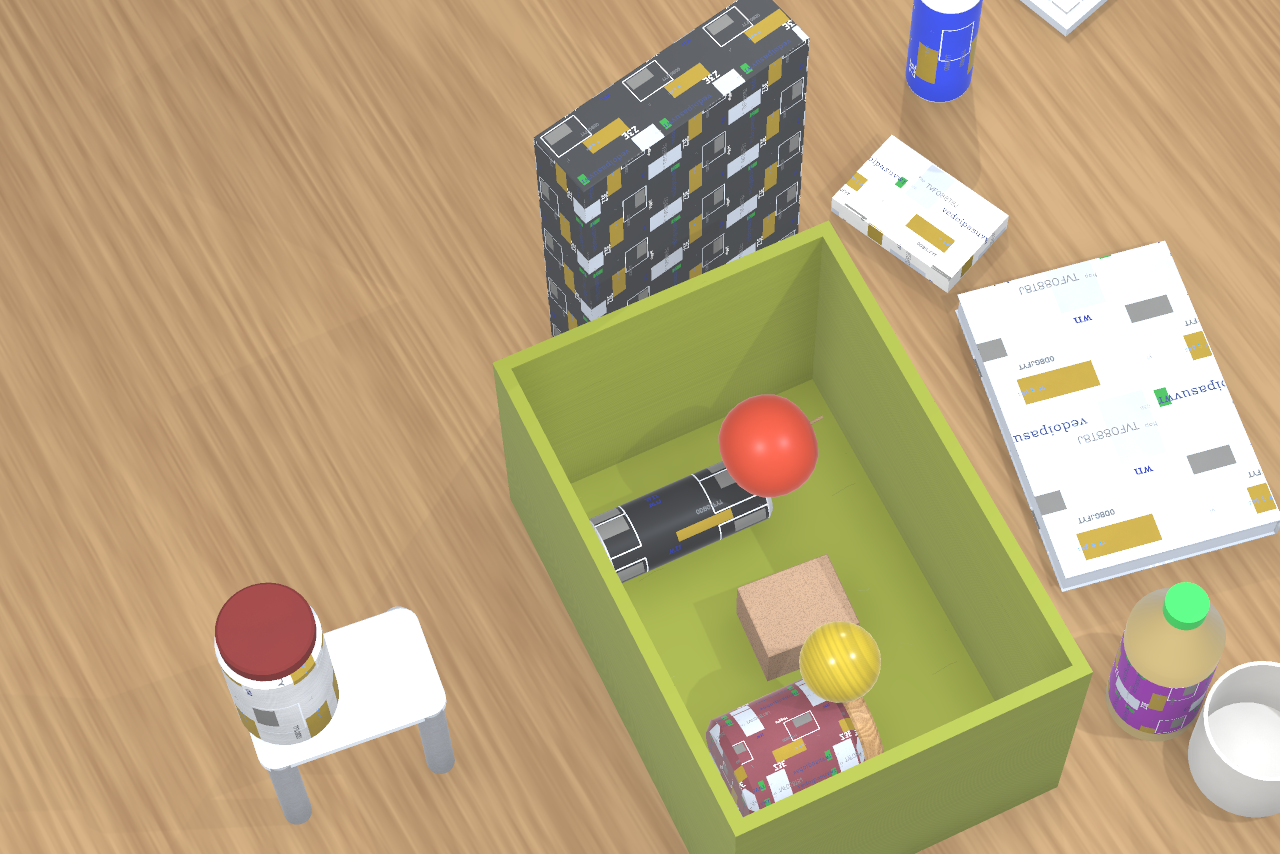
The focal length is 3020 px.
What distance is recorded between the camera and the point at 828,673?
81.49 inches

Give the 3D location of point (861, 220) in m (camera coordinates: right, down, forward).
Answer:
(0.173, -0.162, 2.360)

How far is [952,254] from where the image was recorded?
2.340m

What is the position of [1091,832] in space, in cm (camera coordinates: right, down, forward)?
(32.2, 28.9, 215.1)

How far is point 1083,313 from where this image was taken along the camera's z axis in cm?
231.0

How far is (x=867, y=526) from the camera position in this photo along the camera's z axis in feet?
7.409

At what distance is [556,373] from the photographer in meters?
2.115

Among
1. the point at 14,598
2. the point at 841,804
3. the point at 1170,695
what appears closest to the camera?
the point at 841,804

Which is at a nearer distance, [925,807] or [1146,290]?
[925,807]

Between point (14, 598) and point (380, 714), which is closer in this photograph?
point (380, 714)

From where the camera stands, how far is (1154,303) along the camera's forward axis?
2313mm

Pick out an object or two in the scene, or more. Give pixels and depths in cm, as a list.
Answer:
- book (1116, 416): 227.0 cm

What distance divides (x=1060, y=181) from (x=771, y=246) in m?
0.372

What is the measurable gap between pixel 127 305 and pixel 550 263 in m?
0.360

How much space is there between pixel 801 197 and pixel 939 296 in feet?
0.456

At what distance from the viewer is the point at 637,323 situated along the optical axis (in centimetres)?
210.6

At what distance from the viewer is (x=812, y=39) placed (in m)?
2.458

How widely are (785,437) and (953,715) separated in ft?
0.785
